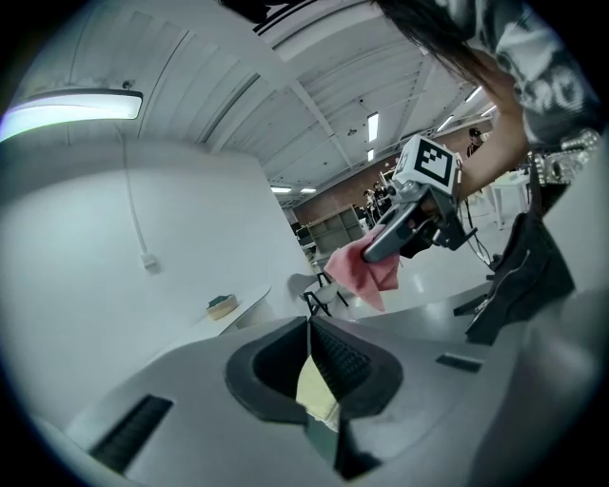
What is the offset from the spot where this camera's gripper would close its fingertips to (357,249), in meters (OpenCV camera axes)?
(0.068, -0.046, 0.092)

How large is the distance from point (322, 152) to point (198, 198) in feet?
10.130

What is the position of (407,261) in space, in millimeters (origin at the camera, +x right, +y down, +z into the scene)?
(1818, 291, 2215)

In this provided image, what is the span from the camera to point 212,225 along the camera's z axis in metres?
1.272

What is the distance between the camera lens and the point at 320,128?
221.5 centimetres

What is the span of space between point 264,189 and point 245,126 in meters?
0.989

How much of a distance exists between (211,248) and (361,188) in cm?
469.5

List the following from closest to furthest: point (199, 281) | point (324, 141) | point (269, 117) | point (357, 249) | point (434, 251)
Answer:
point (357, 249), point (199, 281), point (269, 117), point (434, 251), point (324, 141)

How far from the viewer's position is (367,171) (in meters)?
4.412

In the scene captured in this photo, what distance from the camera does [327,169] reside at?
14.228ft

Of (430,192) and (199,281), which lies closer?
(430,192)

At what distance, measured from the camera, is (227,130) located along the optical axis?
127.0cm

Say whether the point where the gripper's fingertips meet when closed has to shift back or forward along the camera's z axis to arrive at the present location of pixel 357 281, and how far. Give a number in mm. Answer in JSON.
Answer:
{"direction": "forward", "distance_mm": 80}

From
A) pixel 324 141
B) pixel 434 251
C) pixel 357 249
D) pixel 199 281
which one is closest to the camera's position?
pixel 357 249

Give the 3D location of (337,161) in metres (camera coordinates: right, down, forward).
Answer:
(1.001, -2.604, 4.027)

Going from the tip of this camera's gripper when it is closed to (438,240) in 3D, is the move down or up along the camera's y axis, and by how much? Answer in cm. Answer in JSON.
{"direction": "up", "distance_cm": 6.0}

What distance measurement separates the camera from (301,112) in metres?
1.691

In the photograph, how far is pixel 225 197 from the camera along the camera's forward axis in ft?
4.914

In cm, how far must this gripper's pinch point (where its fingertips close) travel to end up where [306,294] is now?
157.0

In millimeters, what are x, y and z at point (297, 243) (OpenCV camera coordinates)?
(-133, -29, 2441)

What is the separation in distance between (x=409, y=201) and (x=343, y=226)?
2.247 m

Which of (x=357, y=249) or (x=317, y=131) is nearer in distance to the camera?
(x=357, y=249)

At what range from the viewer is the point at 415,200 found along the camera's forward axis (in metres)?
0.152

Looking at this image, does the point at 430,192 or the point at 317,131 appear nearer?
the point at 430,192

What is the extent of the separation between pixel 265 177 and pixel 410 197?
8.450 ft

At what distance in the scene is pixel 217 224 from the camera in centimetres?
132.6

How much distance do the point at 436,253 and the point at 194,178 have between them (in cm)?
356.2
